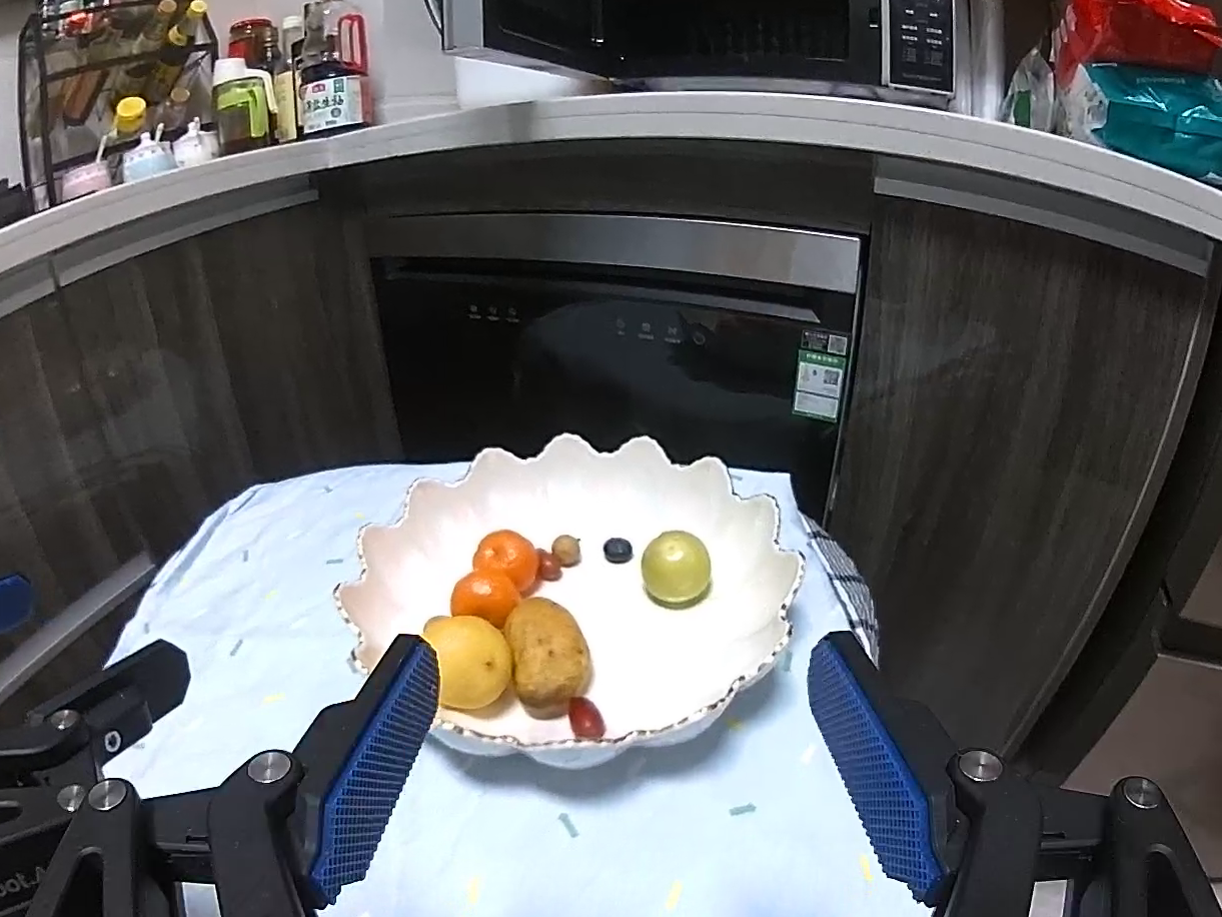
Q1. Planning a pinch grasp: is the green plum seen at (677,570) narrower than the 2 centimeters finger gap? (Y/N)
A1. N

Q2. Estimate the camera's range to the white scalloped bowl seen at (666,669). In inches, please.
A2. 14.4 inches

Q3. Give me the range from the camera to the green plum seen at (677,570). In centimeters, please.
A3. 39.6 centimeters

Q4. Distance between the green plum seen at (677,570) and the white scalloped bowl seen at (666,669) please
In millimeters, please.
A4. 66 millimeters

